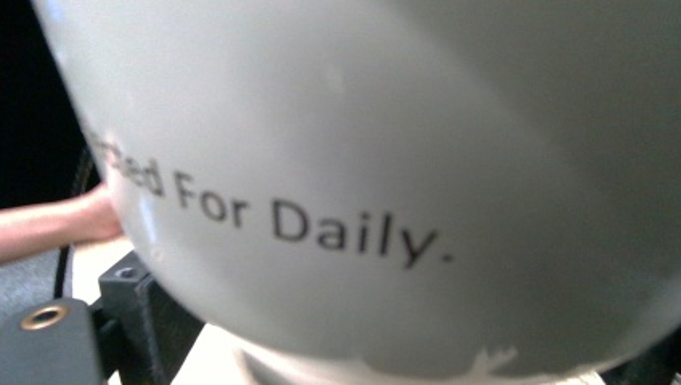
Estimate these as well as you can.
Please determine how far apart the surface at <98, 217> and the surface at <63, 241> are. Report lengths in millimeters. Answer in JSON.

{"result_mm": 51}

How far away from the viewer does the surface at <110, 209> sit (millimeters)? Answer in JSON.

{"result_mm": 389}

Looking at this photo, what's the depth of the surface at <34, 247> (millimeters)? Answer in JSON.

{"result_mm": 386}

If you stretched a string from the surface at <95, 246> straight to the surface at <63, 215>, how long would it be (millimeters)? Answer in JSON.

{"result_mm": 47}

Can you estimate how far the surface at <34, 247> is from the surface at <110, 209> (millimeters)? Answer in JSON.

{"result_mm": 93}

